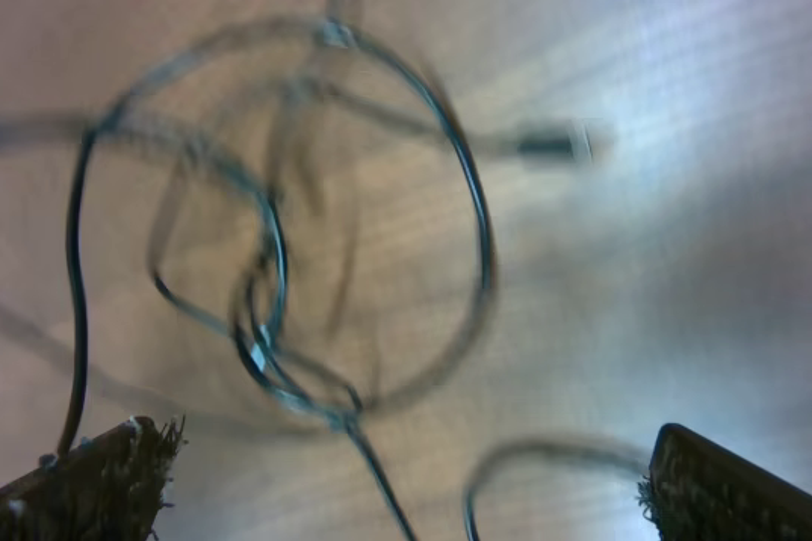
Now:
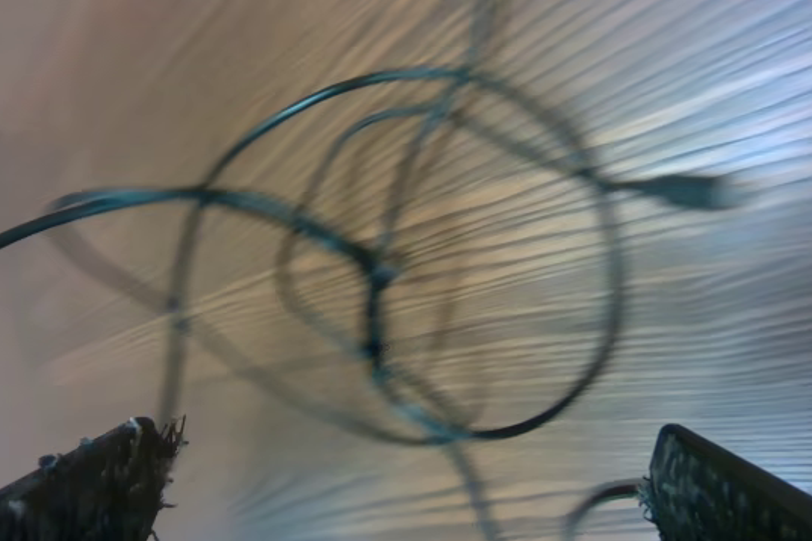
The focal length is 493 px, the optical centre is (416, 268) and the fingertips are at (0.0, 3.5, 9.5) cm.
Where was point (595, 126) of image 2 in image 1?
[461, 86]
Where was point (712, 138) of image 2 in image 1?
[583, 89]
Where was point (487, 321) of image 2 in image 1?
[373, 300]
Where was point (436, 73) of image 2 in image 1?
[302, 32]
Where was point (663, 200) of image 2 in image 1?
[528, 158]
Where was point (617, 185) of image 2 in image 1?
[487, 145]
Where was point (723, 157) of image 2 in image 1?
[592, 107]
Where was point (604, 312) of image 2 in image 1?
[477, 278]
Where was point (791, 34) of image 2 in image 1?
out of view
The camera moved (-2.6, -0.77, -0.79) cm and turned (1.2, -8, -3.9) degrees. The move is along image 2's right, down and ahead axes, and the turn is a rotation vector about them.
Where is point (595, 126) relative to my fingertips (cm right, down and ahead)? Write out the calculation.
Match in image 1: (461, 86)
Lens distortion: small
With the camera's turn undone = (461, 86) rotated by (-1.2, 8, 3.9) degrees = (543, 99)
Parallax in x = 543 - 595 = -52 px
Pixels from centre = 543 - 416 = 127 px
Depth = (focal length · move right - pixels from centre · move ahead) / parallax = (493 · (-2.6) - 127 · (-0.79)) / (-52) = (-1281.8 - (-100.33)) / (-52) = -1181.47 / (-52) = 22.7 cm
Right of the camera = (x - centre x) · depth / focal length = (595 - 416) · 22.7 / 493 = 8.2 cm
Down from the camera = (y - centre y) · depth / focal length = (126 - 268) · 22.7 / 493 = -6.5 cm
Offset = (right, down, depth) - fingertips = (8.2, -6.5, 22.7) - (0.0, 3.5, 9.5) = (8.2, -10.0, 13.2) cm
If I closed now, would that point be between the fingertips? no
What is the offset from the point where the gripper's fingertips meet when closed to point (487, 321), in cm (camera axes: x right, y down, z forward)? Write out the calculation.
Match in image 1: (373, 300)
Lens distortion: small
With the camera's turn undone = (373, 300) rotated by (-1.2, 8, 3.9) degrees = (439, 310)
Parallax in x = 439 - 487 = -48 px
Pixels from centre = 439 - 416 = 23 px
Depth = (focal length · move right - pixels from centre · move ahead) / parallax = (493 · (-2.6) - 23 · (-0.79)) / (-48) = (-1281.8 - (-18.17)) / (-48) = -1263.63 / (-48) = 26.3 cm
Right of the camera = (x - centre x) · depth / focal length = (487 - 416) · 26.3 / 493 = 3.8 cm
Down from the camera = (y - centre y) · depth / focal length = (321 - 268) · 26.3 / 493 = 2.8 cm
Offset = (right, down, depth) - fingertips = (3.8, 2.8, 26.3) - (0.0, 3.5, 9.5) = (3.8, -0.7, 16.8) cm
If I closed now, would that point be between the fingertips? no
